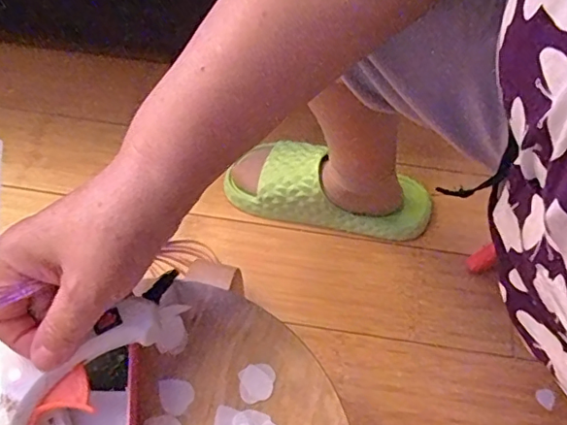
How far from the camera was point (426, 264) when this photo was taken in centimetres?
70.5

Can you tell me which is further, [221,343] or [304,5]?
[221,343]

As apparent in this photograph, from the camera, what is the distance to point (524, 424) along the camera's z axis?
616mm

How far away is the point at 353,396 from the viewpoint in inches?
24.50

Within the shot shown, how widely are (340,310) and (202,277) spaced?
0.312m

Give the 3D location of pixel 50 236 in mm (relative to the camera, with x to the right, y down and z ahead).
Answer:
(-114, 12, 265)

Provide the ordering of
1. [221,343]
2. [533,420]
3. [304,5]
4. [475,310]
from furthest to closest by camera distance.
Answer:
[475,310] > [533,420] > [221,343] > [304,5]

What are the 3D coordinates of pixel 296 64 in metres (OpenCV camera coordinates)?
(0.007, -0.078, 0.286)

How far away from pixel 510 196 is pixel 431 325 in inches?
15.07

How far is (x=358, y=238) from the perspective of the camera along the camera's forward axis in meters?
0.721

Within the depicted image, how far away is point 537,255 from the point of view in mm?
285

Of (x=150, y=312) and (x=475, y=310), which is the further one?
(x=475, y=310)

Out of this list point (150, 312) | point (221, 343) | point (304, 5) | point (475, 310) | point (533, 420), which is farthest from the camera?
point (475, 310)

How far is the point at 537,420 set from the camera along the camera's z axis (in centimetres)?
61.7

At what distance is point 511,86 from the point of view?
0.807ft

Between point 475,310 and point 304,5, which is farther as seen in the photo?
point 475,310

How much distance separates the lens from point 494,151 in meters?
0.406

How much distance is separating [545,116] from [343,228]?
0.506 meters

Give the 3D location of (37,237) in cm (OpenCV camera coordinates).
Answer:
(-12.1, 1.2, 26.7)

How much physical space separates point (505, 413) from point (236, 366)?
0.419 meters

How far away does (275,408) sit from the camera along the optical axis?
333mm

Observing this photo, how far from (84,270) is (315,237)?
1.580 feet

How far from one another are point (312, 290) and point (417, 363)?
6.07 inches
